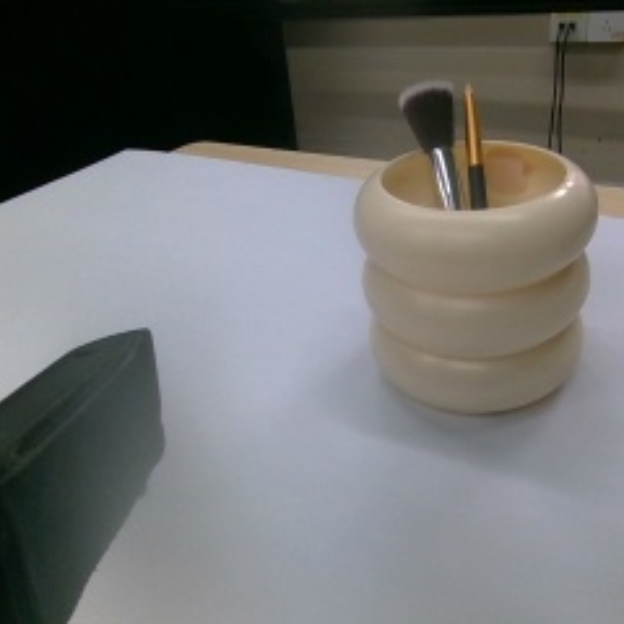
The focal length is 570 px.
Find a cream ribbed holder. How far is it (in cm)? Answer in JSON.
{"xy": [477, 274], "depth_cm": 20.8}
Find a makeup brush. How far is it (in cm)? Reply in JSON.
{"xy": [427, 97], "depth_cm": 25.5}
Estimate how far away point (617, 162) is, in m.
1.447
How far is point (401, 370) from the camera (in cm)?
25.8
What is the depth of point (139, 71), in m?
1.046
